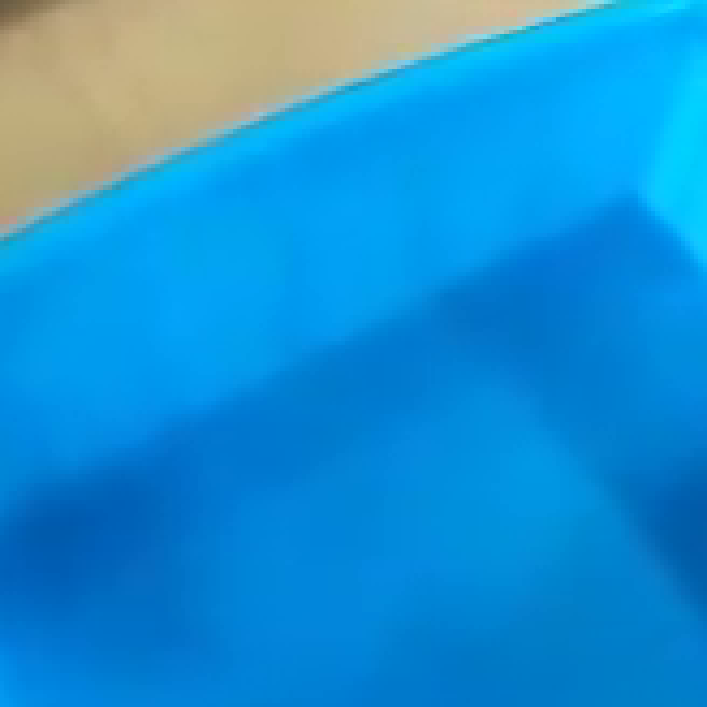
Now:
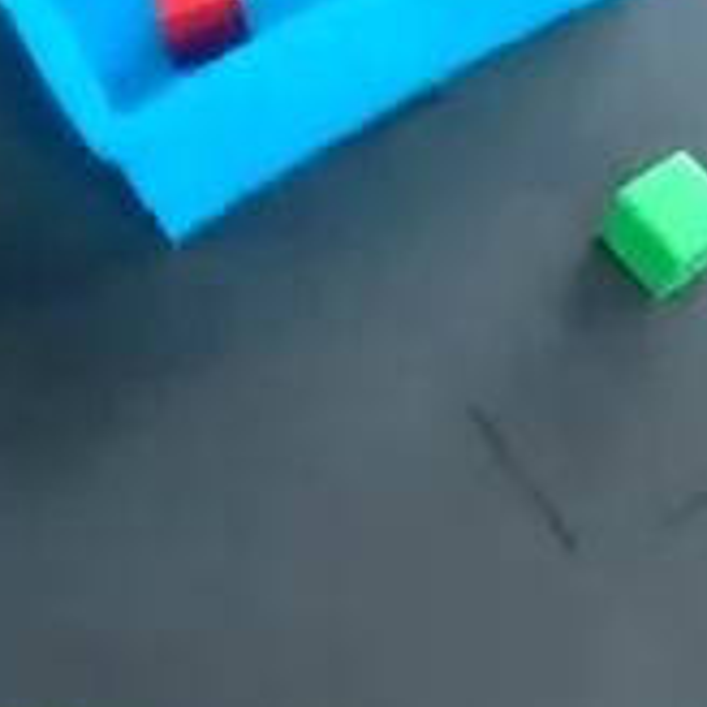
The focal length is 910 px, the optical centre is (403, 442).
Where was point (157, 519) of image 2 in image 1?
out of view
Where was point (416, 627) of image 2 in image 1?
out of view
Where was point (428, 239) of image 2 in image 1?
out of view
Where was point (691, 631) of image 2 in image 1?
out of view
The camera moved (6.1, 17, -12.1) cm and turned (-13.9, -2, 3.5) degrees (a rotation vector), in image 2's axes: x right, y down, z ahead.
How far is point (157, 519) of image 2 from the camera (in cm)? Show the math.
In image 1: out of view, so can't triangulate
Estimated depth ≈ 26.7 cm
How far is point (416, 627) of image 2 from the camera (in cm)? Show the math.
In image 1: out of view, so can't triangulate
Estimated depth ≈ 25.7 cm
